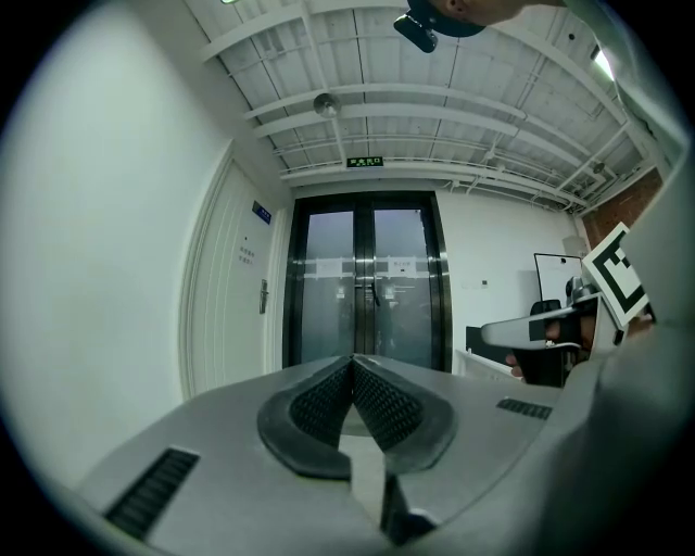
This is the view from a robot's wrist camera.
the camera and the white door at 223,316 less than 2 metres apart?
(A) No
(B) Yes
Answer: (B)
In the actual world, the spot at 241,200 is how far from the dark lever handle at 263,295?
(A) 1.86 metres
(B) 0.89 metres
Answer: (B)
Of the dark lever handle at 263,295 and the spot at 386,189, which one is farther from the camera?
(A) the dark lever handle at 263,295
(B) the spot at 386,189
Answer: (B)
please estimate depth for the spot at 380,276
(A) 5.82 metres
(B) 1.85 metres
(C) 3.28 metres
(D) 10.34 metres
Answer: (B)
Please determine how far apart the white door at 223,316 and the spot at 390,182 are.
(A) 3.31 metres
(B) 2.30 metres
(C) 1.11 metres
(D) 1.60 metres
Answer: (B)
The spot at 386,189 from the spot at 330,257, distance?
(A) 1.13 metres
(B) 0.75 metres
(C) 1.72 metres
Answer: (A)
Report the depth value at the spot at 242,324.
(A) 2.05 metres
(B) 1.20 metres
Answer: (B)
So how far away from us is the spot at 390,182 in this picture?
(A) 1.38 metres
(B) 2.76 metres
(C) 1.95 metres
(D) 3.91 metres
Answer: (C)
